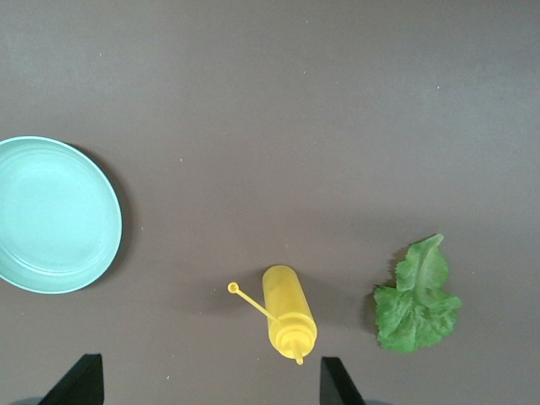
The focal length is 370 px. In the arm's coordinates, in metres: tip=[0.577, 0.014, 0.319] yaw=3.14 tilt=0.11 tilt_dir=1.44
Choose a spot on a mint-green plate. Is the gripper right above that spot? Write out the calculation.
Mint-green plate: pixel (39, 208)
Going straight down, the gripper lands at: (231, 219)
Offset right in the picture: about -0.246 m
Offset up in the picture: about 0.018 m
Picture right, in the arm's axes = (cos(yaw), sin(yaw)) = (cos(3.14), sin(3.14)) = (-1.000, 0.002)
Picture up, in the arm's axes = (-sin(yaw), cos(yaw)) = (-0.002, -1.000)
Move = offset right * picture right + offset up * picture up = -0.246 * (-1.000, 0.002) + 0.018 * (-0.002, -1.000) = (0.246, -0.018) m
Target = tip + move = (0.577, 0.014) + (0.246, -0.018) = (0.823, -0.004) m
Distance to move = sqrt(0.246^2 + (-0.018)^2) = 0.247 m
Lined up (within 0.02 m)? 0.247 >= 0.02, so no
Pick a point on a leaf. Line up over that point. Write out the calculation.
Leaf: pixel (414, 312)
Going straight down, the gripper lands at: (231, 219)
Offset right in the picture: about 0.245 m
Offset up in the picture: about -0.130 m
Picture right, in the arm's axes = (cos(yaw), sin(yaw)) = (cos(3.14), sin(3.14)) = (-1.000, 0.002)
Picture up, in the arm's axes = (-sin(yaw), cos(yaw)) = (-0.002, -1.000)
Move = offset right * picture right + offset up * picture up = 0.245 * (-1.000, 0.002) + (-0.130) * (-0.002, -1.000) = (-0.245, 0.130) m
Target = tip + move = (0.577, 0.014) + (-0.245, 0.130) = (0.332, 0.144) m
Distance to move = sqrt((-0.245)^2 + 0.130^2) = 0.277 m
Already lined up (within 0.02 m)? 0.277 >= 0.02, so no
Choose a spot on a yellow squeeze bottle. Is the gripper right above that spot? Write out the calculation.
Yellow squeeze bottle: pixel (293, 331)
Going straight down, the gripper lands at: (231, 219)
Offset right in the picture: about 0.060 m
Offset up in the picture: about -0.079 m
Picture right, in the arm's axes = (cos(yaw), sin(yaw)) = (cos(3.14), sin(3.14)) = (-1.000, 0.002)
Picture up, in the arm's axes = (-sin(yaw), cos(yaw)) = (-0.002, -1.000)
Move = offset right * picture right + offset up * picture up = 0.060 * (-1.000, 0.002) + (-0.079) * (-0.002, -1.000) = (-0.060, 0.079) m
Target = tip + move = (0.577, 0.014) + (-0.060, 0.079) = (0.517, 0.093) m
Distance to move = sqrt((-0.060)^2 + 0.079^2) = 0.099 m
Lined up (within 0.02 m)? 0.099 >= 0.02, so no
